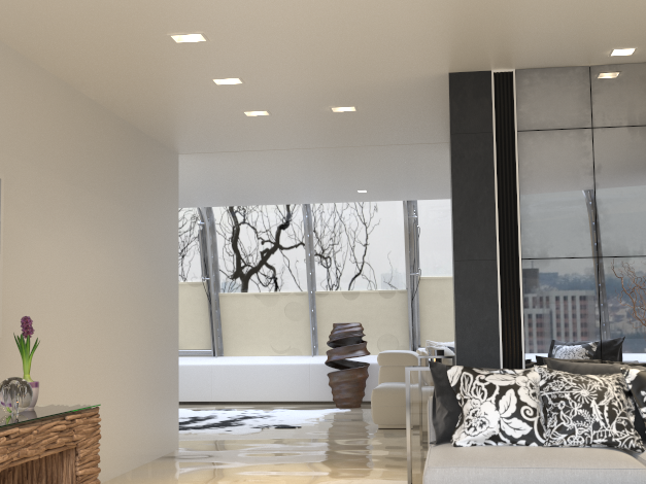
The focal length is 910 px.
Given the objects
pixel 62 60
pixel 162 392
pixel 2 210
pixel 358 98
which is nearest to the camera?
pixel 2 210

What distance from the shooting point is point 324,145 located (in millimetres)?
8803

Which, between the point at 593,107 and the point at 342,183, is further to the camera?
the point at 342,183

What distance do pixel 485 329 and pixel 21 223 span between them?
122 inches

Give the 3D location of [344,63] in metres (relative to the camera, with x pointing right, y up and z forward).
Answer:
(0.14, 1.19, 6.09)

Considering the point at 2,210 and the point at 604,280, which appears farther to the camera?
the point at 604,280

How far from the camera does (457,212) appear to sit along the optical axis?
20.5 ft

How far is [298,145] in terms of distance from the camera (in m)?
8.78

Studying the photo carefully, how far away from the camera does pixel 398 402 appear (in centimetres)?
1030

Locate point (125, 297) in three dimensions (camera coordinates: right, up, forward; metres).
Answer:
(-1.63, -0.45, 7.51)

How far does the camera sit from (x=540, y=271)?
20.2 feet

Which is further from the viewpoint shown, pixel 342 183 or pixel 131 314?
pixel 342 183

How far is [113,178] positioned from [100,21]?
2294 mm

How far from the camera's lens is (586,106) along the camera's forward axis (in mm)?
6199

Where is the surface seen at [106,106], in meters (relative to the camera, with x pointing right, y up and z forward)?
(-1.69, 1.06, 7.16)

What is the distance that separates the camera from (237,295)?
47.2 feet

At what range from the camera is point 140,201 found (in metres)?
7.95

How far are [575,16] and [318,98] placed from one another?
7.55 feet

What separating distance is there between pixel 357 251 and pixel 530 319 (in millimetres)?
8018

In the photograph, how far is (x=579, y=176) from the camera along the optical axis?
6.17 m

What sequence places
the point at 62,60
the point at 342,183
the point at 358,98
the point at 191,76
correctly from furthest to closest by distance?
the point at 342,183
the point at 358,98
the point at 191,76
the point at 62,60

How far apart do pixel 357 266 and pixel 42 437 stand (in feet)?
33.2

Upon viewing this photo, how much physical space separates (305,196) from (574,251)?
631 cm
